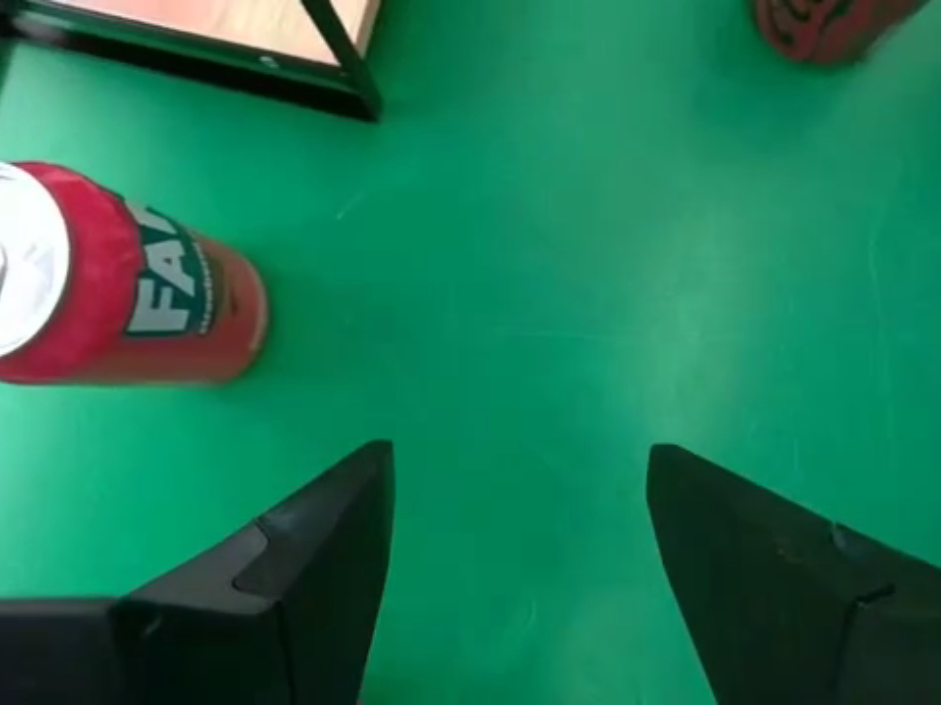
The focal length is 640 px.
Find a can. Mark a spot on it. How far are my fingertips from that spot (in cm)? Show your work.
Where the fingertips would meet: pixel (523, 468), depth ≈ 11.0 cm
Can: pixel (55, 286), depth ≈ 16.1 cm
Ahead = object depth - fingertip depth = 16.1 - 11.0 = 5.1 cm
Right of the fingertips ≈ -11.5 cm
Down from the fingertips ≈ -3.7 cm
Distance = √(ahead² + right² + down²) = √(5.1² + (-11.5)² + (-3.7)²) = 13.1 cm
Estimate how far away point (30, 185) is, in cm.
16.3
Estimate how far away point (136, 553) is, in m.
0.283
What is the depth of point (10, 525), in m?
0.290
